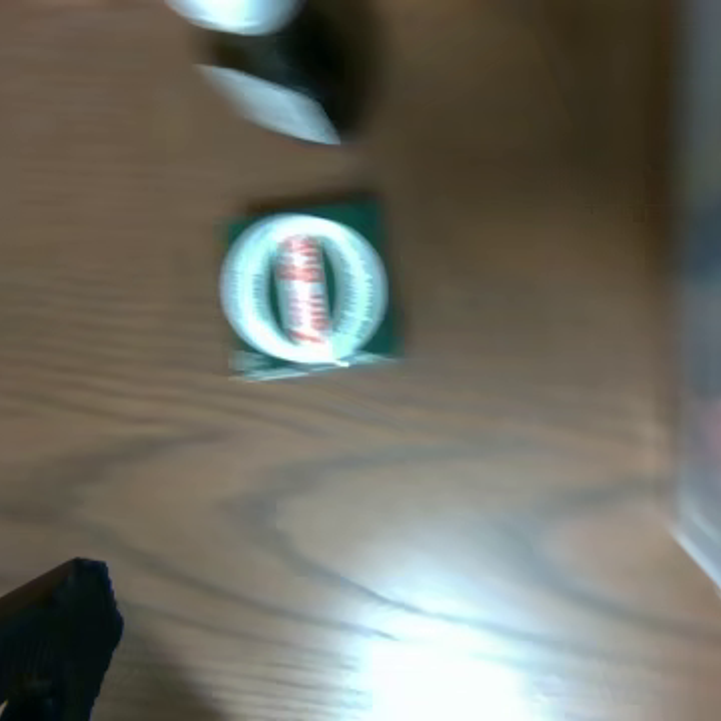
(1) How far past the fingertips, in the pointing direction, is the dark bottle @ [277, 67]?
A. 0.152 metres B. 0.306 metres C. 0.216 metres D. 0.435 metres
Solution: A
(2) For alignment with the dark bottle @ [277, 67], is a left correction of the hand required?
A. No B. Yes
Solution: B
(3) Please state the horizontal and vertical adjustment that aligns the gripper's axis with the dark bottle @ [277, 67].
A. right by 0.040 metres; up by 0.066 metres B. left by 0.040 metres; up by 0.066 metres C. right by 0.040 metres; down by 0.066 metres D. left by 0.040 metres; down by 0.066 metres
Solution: B
